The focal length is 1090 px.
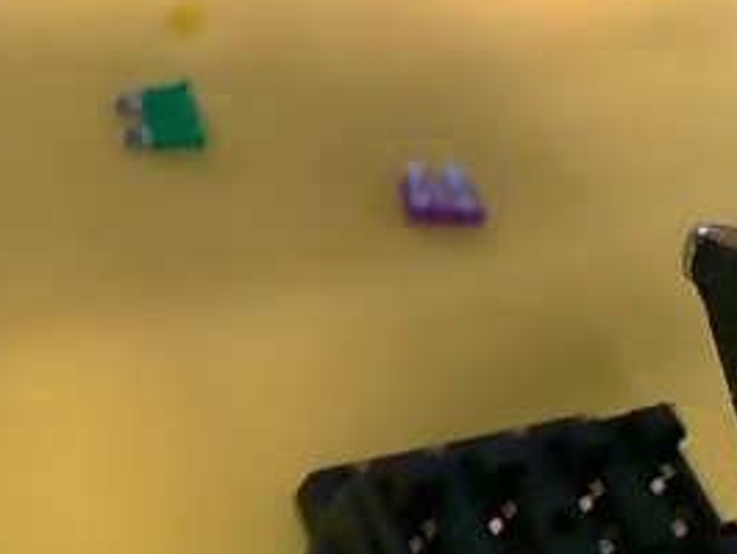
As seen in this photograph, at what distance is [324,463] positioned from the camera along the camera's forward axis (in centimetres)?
21.0

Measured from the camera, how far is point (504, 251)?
25.3 cm

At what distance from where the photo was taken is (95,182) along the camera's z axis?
0.23 metres

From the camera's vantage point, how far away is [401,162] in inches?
10.23

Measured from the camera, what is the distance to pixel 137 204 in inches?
8.98

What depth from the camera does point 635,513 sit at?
7.50 inches

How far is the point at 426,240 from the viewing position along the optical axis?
0.813 feet

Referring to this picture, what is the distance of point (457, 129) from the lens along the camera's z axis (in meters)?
0.27
